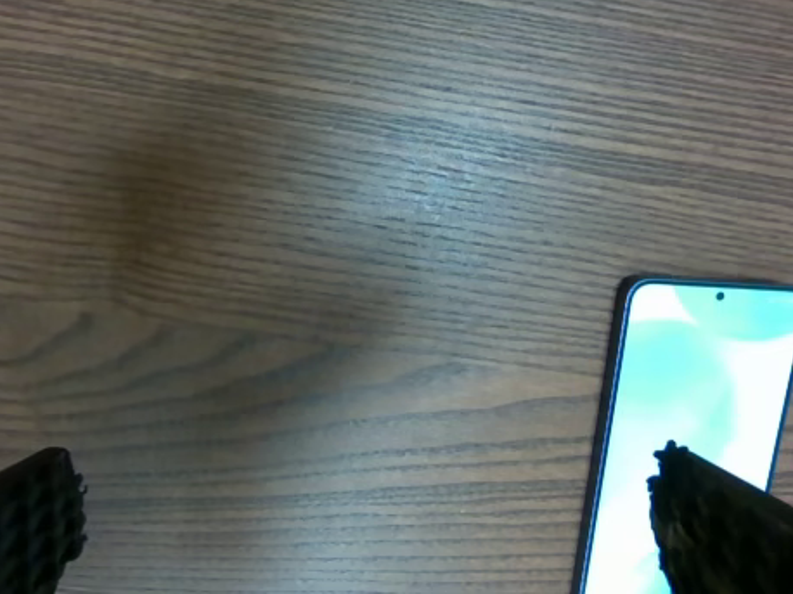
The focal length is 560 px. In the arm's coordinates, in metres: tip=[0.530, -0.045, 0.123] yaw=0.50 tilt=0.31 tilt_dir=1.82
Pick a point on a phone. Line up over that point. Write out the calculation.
Phone: pixel (705, 333)
Where the gripper would land: (322, 318)
Offset right in the image ≈ 0.151 m
Offset up in the image ≈ -0.004 m
Image right, in the arm's axes = (cos(yaw), sin(yaw)) = (cos(0.50), sin(0.50)) = (0.878, 0.479)
Image up, in the arm's axes = (-sin(yaw), cos(yaw)) = (-0.479, 0.878)
Move = offset right × image right + offset up × image up = 0.151 × (0.878, 0.479) + (-0.004) × (-0.479, 0.878) = (0.134, 0.069) m
New position = tip + move = (0.530, -0.045) + (0.134, 0.069) = (0.664, 0.024) m
Distance to move = √(0.134² + 0.069²) = 0.151 m
Lined up already (within 0.02 m)? 0.151 ≥ 0.02, so no
